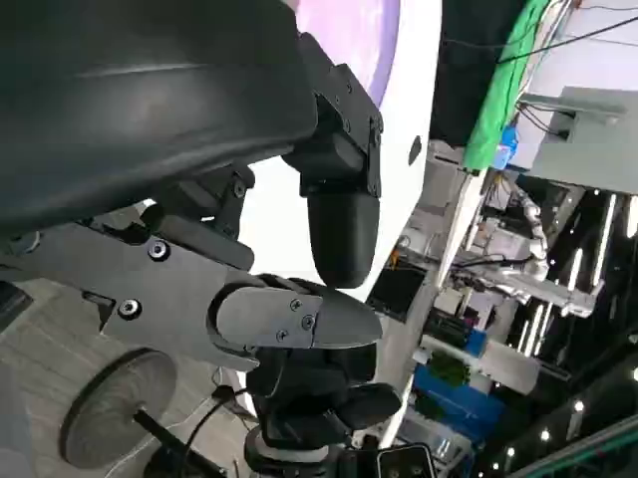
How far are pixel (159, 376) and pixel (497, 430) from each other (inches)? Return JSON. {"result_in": 180.1}
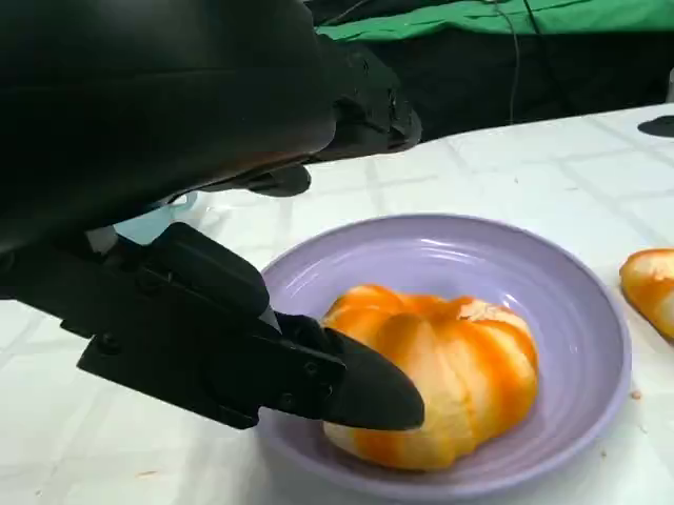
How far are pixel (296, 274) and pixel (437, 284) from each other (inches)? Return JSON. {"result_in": 3.8}
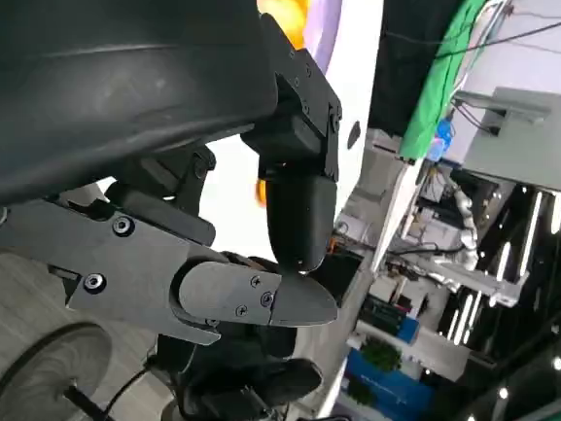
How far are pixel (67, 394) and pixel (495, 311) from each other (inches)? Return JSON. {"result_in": 194.8}
